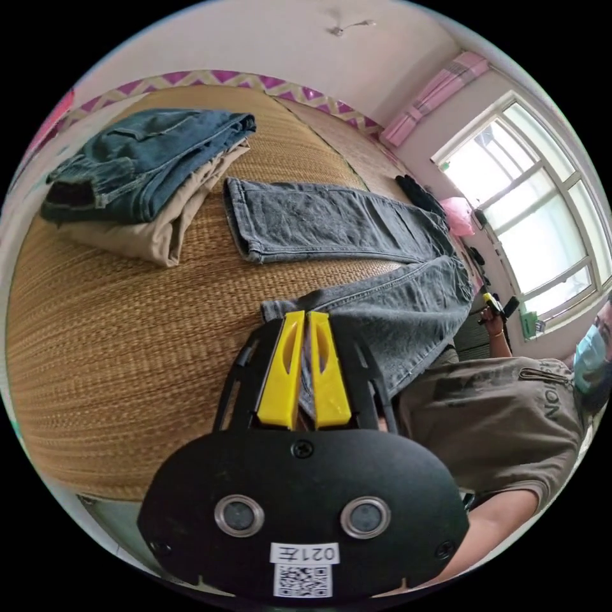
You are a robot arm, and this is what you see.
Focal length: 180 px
Which is nearest the camera out of the surface at 369,186 and the surface at 180,257? surface at 180,257
Next: the surface at 431,222 or the surface at 248,287, which is closer to the camera? surface at 248,287
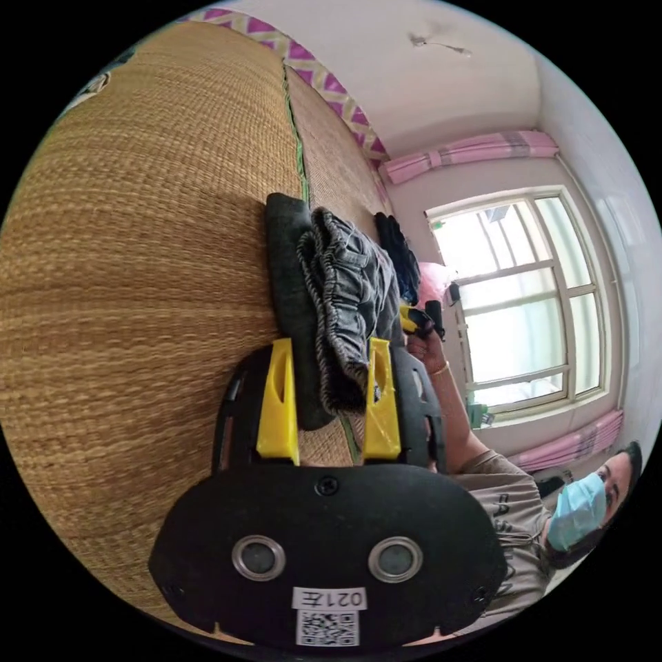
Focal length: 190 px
Which is nearest the camera out of the surface at 354,181 and the surface at 489,400? surface at 354,181
Next: the surface at 176,251 or the surface at 241,281, which is closer to the camera? surface at 176,251
